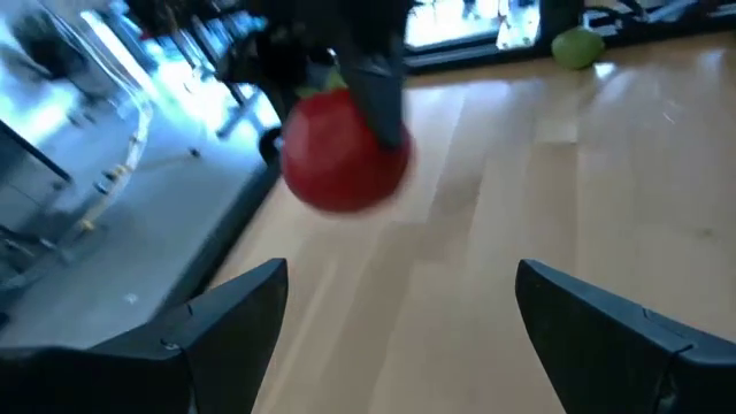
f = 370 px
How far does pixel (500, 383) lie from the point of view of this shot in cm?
approx. 26.9 cm

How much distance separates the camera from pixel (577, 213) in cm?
approx. 34.1 cm

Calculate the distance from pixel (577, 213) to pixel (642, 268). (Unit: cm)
approx. 7.2 cm

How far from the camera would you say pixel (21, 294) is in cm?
approx. 242.0 cm

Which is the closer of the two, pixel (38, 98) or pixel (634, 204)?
pixel (634, 204)

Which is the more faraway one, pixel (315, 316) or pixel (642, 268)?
pixel (315, 316)

